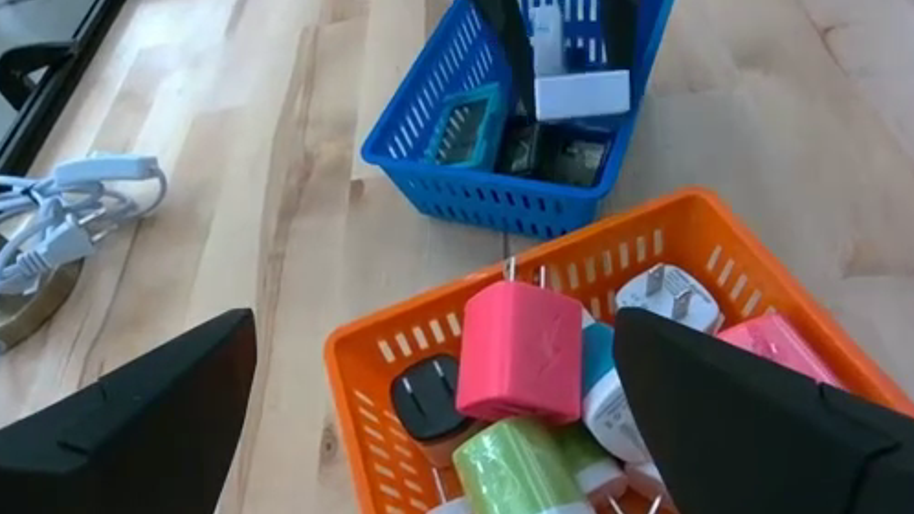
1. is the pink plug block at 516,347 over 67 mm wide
no
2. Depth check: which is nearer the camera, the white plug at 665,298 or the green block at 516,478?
the green block
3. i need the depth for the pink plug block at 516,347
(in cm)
18.0 cm
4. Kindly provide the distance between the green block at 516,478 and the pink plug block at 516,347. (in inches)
1.4 in
